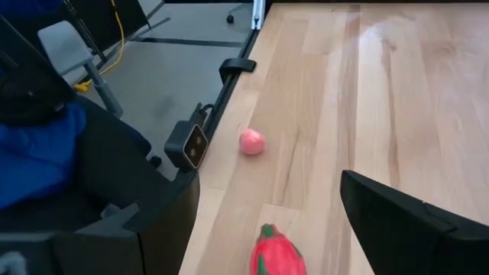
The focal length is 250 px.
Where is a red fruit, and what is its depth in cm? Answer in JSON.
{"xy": [276, 256], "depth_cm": 20.0}
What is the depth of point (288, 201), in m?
0.274
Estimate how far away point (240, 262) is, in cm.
24.3
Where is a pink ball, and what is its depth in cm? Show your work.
Pixel: (250, 141)
Opposite edges: (239, 142), (265, 142)
Size in pixels = 265 - 239 = 26 px
True size ≈ 3.2 cm
Distance = focal length · true size / size in pixels = 250 · 3.2 / 26 = 30.8 cm
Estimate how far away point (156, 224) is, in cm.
6.7
